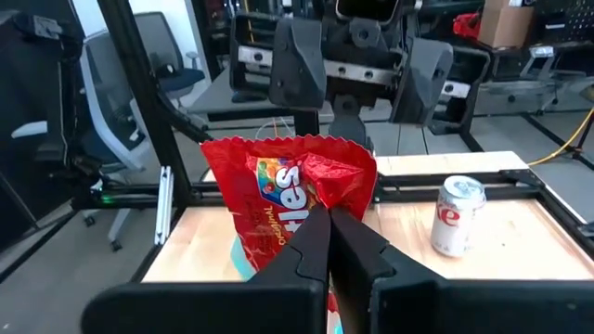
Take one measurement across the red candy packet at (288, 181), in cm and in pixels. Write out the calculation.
Physical span ≈ 6.0 cm
Edges: (228, 207), (365, 150)
Span in the image = sqrt((365 - 228)^2 + (207 - 150)^2) = 148 px
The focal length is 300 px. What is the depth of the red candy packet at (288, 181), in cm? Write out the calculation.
Depth = focal length * physical span / span in the image = 300 * 6.0 / 148 = 12.2 cm
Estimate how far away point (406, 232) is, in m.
0.55
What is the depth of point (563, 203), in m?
0.55
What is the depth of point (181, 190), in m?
0.65
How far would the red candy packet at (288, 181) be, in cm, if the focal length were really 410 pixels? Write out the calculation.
Depth = focal length * physical span / span in the image = 410 * 6.0 / 148 = 16.6 cm
